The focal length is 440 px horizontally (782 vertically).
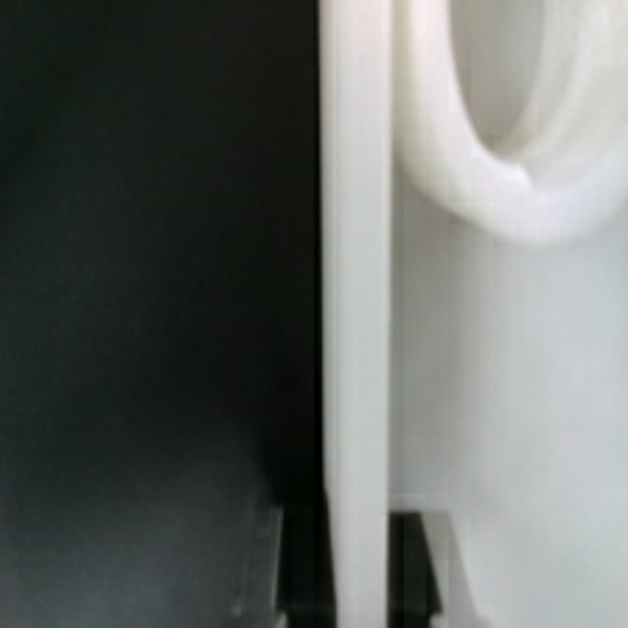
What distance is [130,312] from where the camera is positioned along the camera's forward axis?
82 millimetres

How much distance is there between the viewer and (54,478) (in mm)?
84

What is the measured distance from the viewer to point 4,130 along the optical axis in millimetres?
76

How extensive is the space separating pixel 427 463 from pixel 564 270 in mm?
40

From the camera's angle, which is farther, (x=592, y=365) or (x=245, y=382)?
(x=592, y=365)

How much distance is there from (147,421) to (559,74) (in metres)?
0.093

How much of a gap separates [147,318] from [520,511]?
9.0 centimetres

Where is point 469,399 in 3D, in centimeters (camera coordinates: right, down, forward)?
(3.6, 1.2, 10.5)

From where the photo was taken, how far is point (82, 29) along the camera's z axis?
76 mm

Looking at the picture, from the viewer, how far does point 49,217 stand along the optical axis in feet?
0.258

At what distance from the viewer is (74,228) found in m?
0.079

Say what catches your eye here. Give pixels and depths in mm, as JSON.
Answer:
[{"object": "round corner socket", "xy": [522, 119], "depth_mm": 97}]

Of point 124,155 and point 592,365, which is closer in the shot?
point 124,155

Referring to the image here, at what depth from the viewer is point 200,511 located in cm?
8.8

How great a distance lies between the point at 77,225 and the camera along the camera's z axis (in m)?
0.079

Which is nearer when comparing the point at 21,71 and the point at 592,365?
the point at 21,71

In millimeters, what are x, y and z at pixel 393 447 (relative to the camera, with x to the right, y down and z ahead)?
(18, 19, 105)
